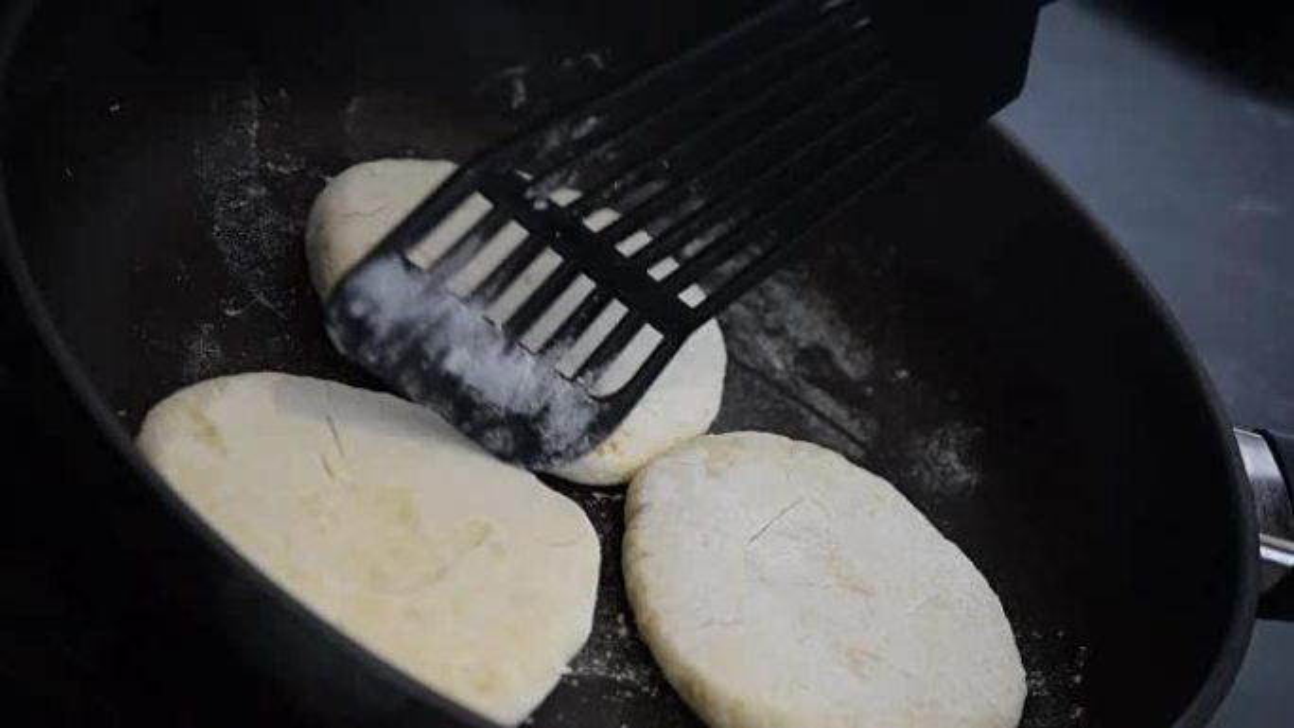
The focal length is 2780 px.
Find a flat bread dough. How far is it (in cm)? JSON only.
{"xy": [417, 178], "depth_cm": 63.9}
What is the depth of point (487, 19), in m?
0.68
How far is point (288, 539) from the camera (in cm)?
55.1
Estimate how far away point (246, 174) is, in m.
0.63
